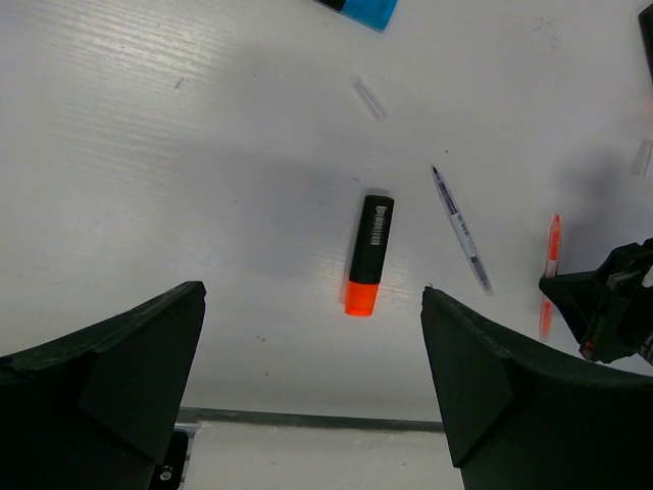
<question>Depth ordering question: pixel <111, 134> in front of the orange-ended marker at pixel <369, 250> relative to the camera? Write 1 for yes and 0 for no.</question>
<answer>1</answer>
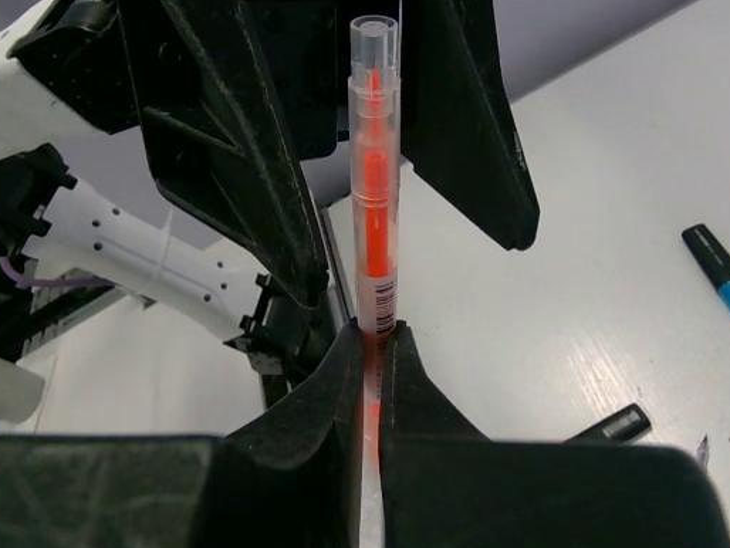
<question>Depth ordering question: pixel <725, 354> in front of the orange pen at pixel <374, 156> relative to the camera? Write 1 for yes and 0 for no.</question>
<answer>0</answer>
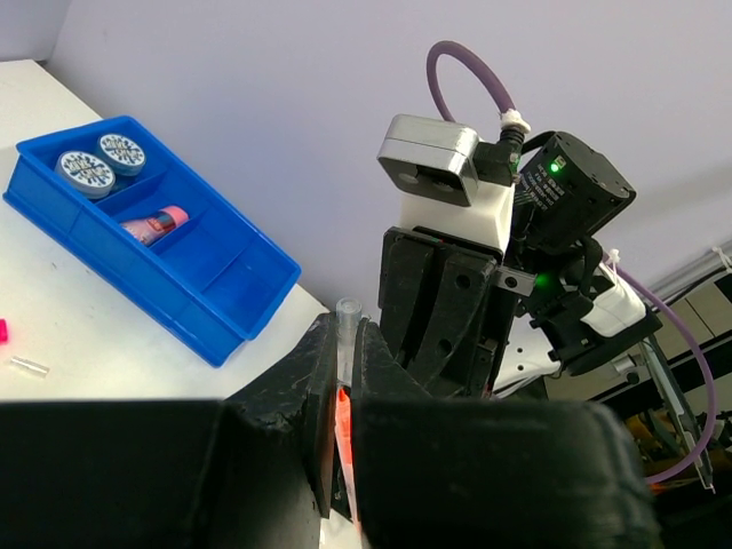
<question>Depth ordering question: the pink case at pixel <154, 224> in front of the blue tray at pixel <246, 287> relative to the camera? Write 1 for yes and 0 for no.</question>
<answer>1</answer>
